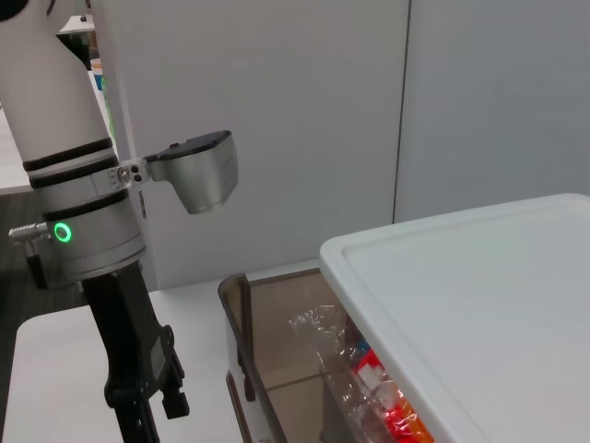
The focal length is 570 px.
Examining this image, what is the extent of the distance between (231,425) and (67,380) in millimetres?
214

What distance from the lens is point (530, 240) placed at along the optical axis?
41.3 cm

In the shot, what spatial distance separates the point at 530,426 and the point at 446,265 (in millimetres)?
136

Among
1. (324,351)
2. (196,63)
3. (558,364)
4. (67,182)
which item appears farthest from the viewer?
(196,63)

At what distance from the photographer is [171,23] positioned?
0.721 m

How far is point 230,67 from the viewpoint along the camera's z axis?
769 mm

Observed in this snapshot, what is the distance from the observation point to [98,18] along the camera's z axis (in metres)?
0.711

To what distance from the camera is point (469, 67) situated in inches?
30.96

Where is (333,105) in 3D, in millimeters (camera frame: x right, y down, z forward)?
(78, -163, 845)

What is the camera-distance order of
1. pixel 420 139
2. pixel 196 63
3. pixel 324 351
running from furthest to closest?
pixel 420 139
pixel 196 63
pixel 324 351

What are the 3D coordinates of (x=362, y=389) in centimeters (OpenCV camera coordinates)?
(5.4, 11.4, 37.7)

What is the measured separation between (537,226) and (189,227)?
0.526m

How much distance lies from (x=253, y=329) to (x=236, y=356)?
0.130ft

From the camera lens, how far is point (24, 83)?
0.349m

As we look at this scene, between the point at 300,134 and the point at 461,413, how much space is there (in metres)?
0.611

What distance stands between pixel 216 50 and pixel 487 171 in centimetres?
41.2

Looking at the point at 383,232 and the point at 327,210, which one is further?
the point at 327,210

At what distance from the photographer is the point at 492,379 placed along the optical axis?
296 millimetres

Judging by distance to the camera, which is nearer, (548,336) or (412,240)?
(548,336)

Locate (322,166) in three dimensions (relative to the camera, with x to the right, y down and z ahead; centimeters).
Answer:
(6.5, -7.6, 88.0)

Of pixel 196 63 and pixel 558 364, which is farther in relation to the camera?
pixel 196 63

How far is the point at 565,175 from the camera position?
27.83 inches

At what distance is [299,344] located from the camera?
1.357ft
